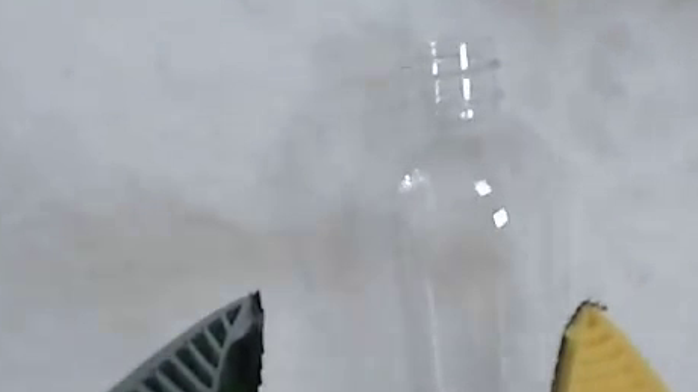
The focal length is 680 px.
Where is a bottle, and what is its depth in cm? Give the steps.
Pixel: (483, 226)
Endpoints: (404, 309), (567, 303)
Apparent size = sqrt((567 - 404)**2 + (309 - 303)**2) = 163 px
Actual size ~ 4.0 cm
Depth = focal length * actual size / apparent size = 680 * 4.0 / 163 = 16.7 cm
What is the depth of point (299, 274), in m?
0.17
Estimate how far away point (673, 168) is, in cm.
15.6
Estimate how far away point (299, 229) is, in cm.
16.8
